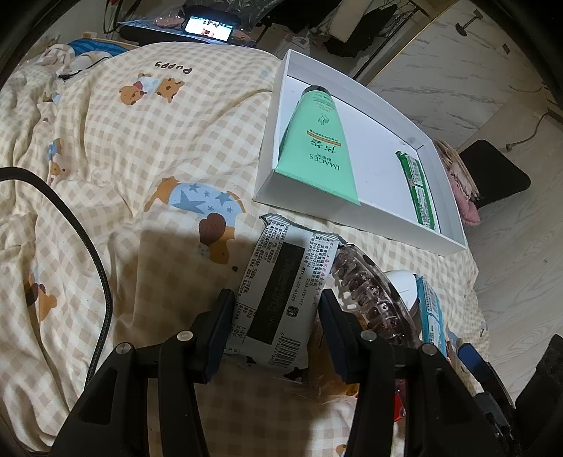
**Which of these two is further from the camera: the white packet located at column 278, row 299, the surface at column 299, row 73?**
The surface at column 299, row 73.

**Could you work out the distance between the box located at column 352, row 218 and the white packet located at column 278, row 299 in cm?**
About 8.5 centimetres.

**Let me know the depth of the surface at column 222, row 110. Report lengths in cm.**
About 16.8 centimetres.

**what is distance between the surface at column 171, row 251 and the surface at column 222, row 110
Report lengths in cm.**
About 13.8 centimetres.

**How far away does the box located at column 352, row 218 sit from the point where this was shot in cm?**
About 15.4 centimetres.

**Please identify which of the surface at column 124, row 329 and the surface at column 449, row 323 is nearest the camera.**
The surface at column 124, row 329.

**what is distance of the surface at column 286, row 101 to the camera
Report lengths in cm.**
About 18.7 centimetres.

